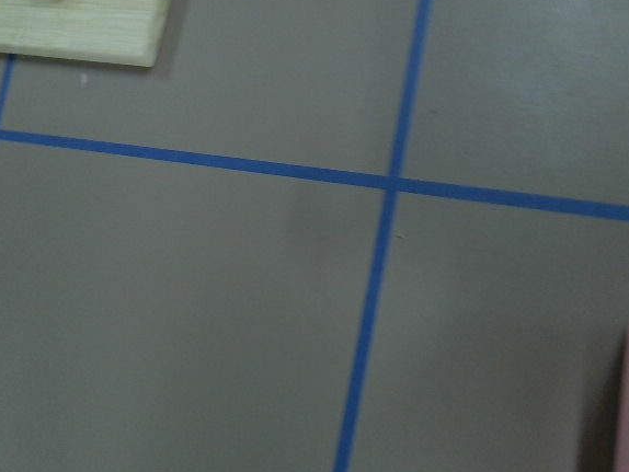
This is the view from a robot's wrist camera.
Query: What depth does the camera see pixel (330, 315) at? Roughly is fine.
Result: Estimated at 37 centimeters.
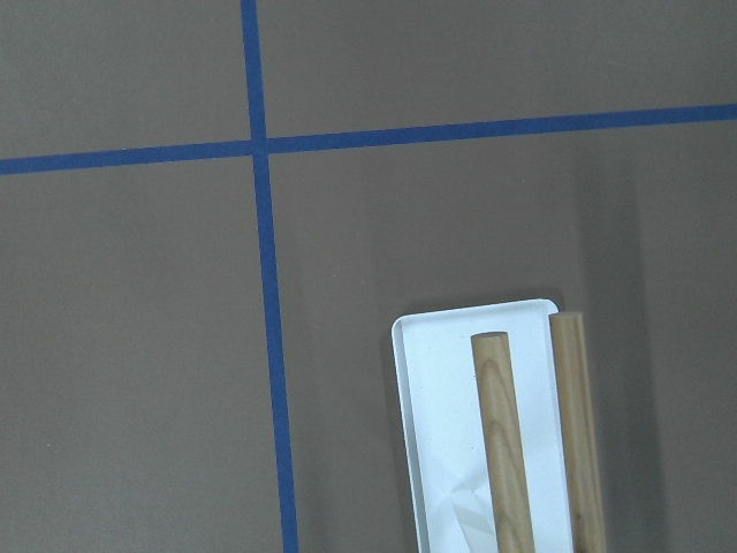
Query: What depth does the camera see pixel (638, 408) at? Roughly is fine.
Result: Estimated at 34 centimeters.
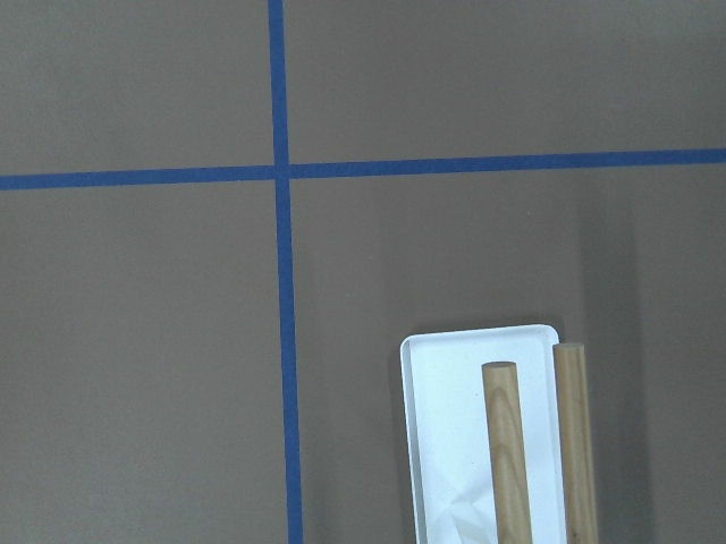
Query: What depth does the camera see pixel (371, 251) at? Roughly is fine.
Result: Estimated at 36 centimeters.
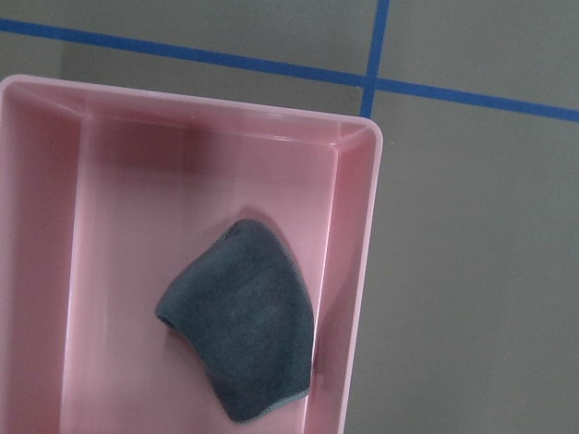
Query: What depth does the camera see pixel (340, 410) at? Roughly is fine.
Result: Estimated at 30 centimeters.
